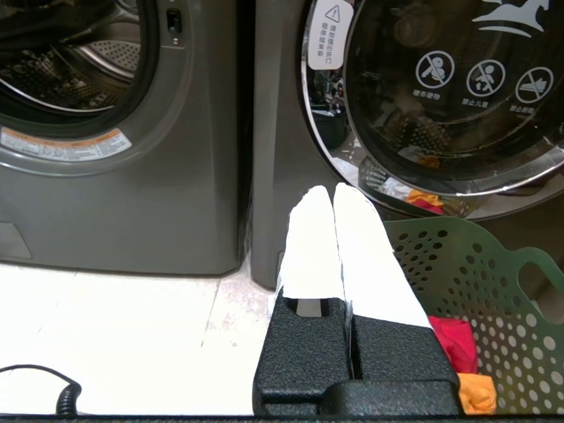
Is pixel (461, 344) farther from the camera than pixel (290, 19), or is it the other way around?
pixel (461, 344)
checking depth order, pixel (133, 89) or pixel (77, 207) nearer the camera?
pixel (133, 89)
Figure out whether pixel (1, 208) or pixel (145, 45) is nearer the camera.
pixel (145, 45)
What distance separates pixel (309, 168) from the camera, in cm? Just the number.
66
